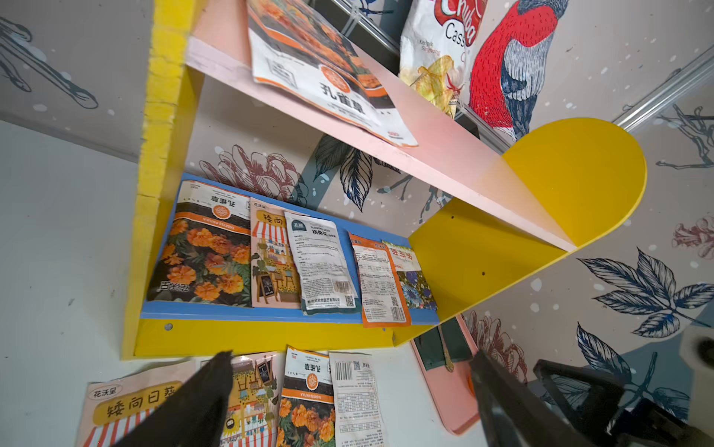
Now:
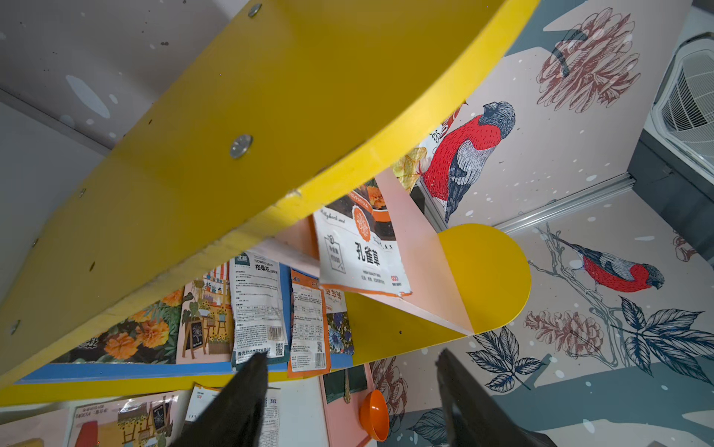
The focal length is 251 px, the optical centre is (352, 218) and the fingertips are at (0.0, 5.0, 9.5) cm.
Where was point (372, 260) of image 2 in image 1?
[351, 105]
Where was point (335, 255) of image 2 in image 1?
[284, 75]
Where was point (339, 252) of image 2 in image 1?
[291, 76]
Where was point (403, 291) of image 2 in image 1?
[405, 143]
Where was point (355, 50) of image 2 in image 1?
out of view
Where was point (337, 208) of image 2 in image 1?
[294, 56]
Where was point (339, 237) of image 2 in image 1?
[294, 70]
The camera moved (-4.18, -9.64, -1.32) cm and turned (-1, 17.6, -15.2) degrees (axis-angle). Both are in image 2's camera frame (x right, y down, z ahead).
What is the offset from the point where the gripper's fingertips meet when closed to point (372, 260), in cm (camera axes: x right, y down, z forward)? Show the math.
In image 1: (351, 105)
Lens distortion: small
With the camera's turn undone = (351, 105) rotated by (1, -17.6, 15.2) degrees = (304, 90)
Shift in y = 90 - 260 = -170 px
Pixels from centre = 90 - 218 = -128 px
Depth = (focal length * move down - pixels from centre * move ahead) / shift = (251 * (-9.64) - (-128) * (-1.32)) / (-170) = (-2419.64 - 168.96) / (-170) = -2588.6 / (-170) = 15.2 cm
Right of the camera = (x - centre x) * depth / focal length = (372 - 352) * 15.2 / 251 = 1.2 cm
Down from the camera = (y - centre y) * depth / focal length = (260 - 218) * 15.2 / 251 = 2.5 cm
From the fingertips = (right, down, depth) - fingertips = (1.2, 2.5, 15.2) - (0.0, 5.0, 9.5) = (1.2, -2.5, 5.7) cm
Would closing now pinch that exact spot? no
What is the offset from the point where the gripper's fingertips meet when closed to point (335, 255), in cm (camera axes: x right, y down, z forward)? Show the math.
In image 1: (284, 75)
Lens distortion: small
With the camera's turn undone = (284, 75) rotated by (1, -17.6, 15.2) degrees = (239, 26)
Shift in y = 26 - 255 = -229 px
Pixels from centre = 26 - 218 = -192 px
Depth = (focal length * move down - pixels from centre * move ahead) / shift = (251 * (-9.64) - (-192) * (-1.32)) / (-229) = (-2419.64 - 253.44) / (-229) = -2673.08 / (-229) = 11.7 cm
Right of the camera = (x - centre x) * depth / focal length = (335 - 352) * 11.7 / 251 = -0.8 cm
Down from the camera = (y - centre y) * depth / focal length = (255 - 218) * 11.7 / 251 = 1.7 cm
From the fingertips = (right, down, depth) - fingertips = (-0.8, 1.7, 11.7) - (0.0, 5.0, 9.5) = (-0.8, -3.3, 2.2) cm
Would closing now pinch that exact spot? no
